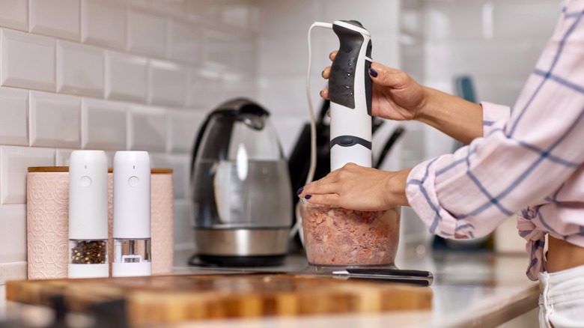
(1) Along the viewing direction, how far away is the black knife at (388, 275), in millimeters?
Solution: Close to 1387 mm.
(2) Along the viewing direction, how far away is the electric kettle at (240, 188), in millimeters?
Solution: Close to 1713 mm.
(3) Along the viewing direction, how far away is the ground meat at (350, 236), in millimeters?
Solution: Close to 1419 mm.
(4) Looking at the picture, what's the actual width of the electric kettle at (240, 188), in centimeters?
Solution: That'd be about 14.8 cm.
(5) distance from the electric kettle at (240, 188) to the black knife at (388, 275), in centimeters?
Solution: My estimate is 39.0 cm.
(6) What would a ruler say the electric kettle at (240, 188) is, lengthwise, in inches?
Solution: I'd put the electric kettle at (240, 188) at 9.8 in.
